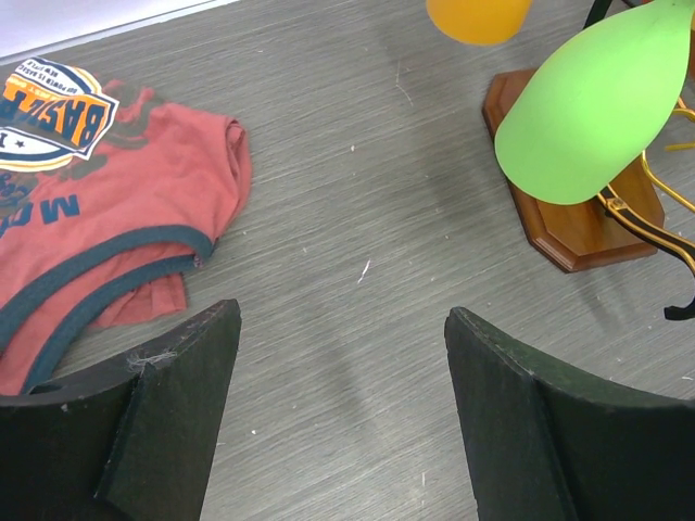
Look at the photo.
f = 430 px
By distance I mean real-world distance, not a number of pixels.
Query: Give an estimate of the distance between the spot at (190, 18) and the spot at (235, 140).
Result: 17.7 cm
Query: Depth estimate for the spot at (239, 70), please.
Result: 42.8 cm
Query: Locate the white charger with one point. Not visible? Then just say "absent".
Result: absent
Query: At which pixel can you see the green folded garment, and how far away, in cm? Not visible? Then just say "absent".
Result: absent
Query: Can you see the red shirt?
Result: yes
